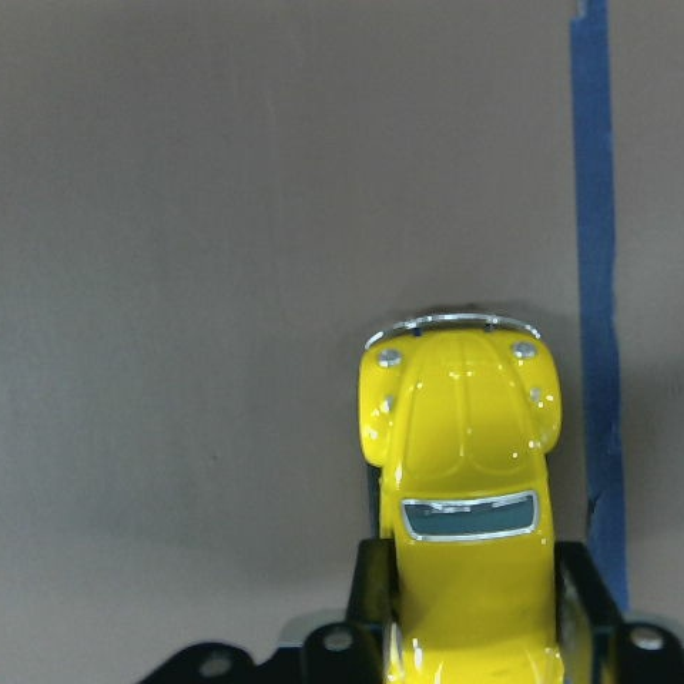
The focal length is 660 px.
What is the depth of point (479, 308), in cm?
17.0
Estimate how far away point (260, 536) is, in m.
0.17
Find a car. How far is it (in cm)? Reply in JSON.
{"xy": [459, 388], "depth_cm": 15.1}
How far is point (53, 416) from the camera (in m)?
0.17
